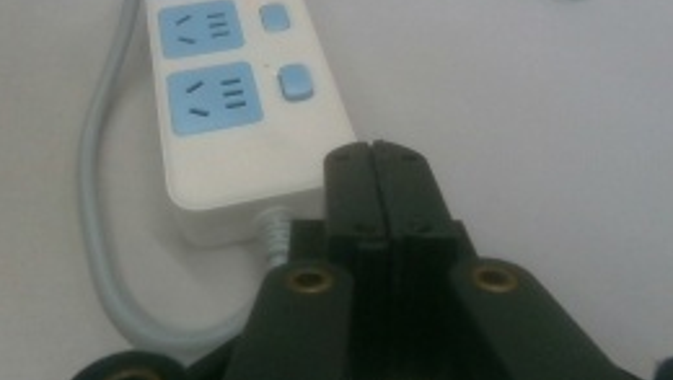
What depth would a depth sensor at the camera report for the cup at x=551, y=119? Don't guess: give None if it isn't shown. None
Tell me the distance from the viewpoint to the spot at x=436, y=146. 243 millimetres
